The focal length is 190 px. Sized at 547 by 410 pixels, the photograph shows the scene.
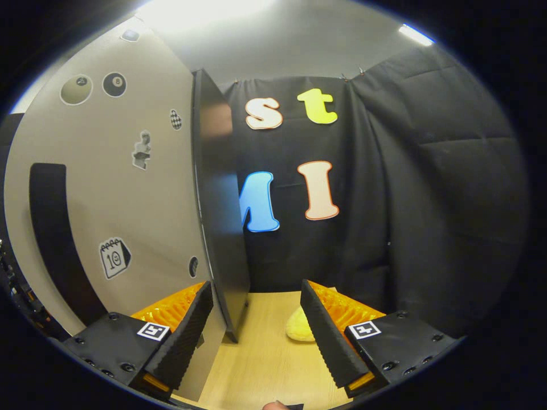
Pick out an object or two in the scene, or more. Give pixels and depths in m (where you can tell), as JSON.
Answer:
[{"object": "beige stickered cabinet door", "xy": [129, 188], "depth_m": 0.162}, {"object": "light wooden tabletop", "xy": [260, 353]}]

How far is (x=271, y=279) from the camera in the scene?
0.82 m

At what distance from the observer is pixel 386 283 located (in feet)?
2.33

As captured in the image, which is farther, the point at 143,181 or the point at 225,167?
the point at 225,167

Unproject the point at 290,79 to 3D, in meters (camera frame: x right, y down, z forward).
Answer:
(0.124, -0.848, 0.845)

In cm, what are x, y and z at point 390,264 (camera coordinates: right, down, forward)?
(57.0, 31.5, 70.8)

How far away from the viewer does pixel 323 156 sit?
0.82 meters

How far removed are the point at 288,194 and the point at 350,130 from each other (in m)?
0.51

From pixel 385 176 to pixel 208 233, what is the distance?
79.2 centimetres

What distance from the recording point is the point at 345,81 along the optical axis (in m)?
0.84

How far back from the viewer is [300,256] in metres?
0.82

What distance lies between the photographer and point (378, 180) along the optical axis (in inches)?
29.82

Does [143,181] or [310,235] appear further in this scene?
[310,235]

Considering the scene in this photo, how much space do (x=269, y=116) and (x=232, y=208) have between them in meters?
0.60

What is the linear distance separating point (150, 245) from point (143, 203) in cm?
6.3

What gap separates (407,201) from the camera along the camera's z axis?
641mm

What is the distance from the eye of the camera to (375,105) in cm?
70.9

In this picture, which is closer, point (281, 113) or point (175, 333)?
point (175, 333)
